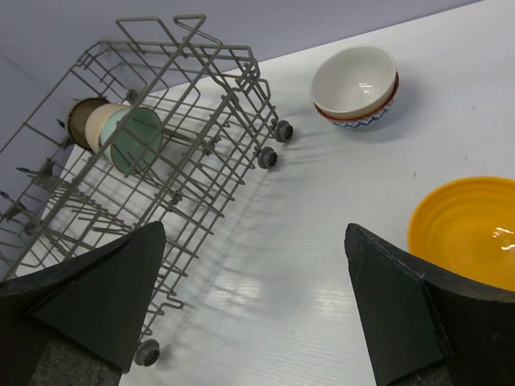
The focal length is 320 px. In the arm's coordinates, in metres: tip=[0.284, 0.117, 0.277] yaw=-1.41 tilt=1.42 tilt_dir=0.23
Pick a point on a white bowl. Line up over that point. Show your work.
White bowl: pixel (352, 84)
Where the gripper would land: (366, 316)
Error right in the picture: about 0.038 m (measured parallel to the ground, though from here the point appears left of the landing spot)
Error up in the picture: about 0.321 m
Picture right, in the arm's axes = (cos(yaw), sin(yaw)) = (cos(-1.41), sin(-1.41)) = (0.160, -0.987)
Picture up, in the arm's axes = (-sin(yaw), cos(yaw)) = (0.987, 0.160)
Move = error right * picture right + error up * picture up = 0.038 * (0.160, -0.987) + 0.321 * (0.987, 0.160) = (0.323, 0.014) m
Goal = tip + move = (0.284, 0.117) + (0.323, 0.014) = (0.607, 0.131) m
Length of the move = sqrt(0.323^2 + 0.014^2) = 0.323 m
Lined up already (within 0.02 m)? 0.323 >= 0.02, so no
